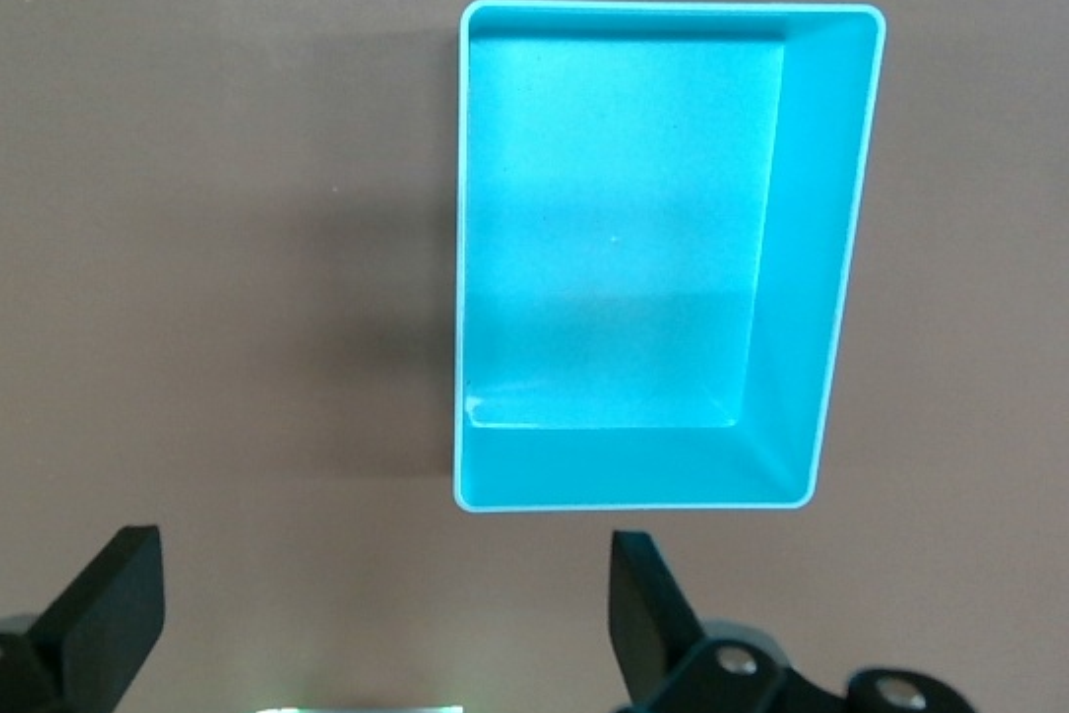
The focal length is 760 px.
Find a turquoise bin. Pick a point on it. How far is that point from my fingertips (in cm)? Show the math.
Where the fingertips would meet: pixel (393, 550), depth: about 16.4 cm
Turquoise bin: pixel (664, 156), depth: about 54.4 cm
Forward = object depth - fingertip depth = 54.4 - 16.4 = 38.0 cm
Right of the fingertips: about 16.8 cm
Down from the fingertips: about -14.3 cm
Straight-line distance = sqrt(forward^2 + right^2 + down^2) = sqrt(38.0^2 + 16.8^2 + (-14.3)^2) = 43.9 cm
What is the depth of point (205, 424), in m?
0.588
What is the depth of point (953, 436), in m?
0.608
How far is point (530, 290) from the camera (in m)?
0.568
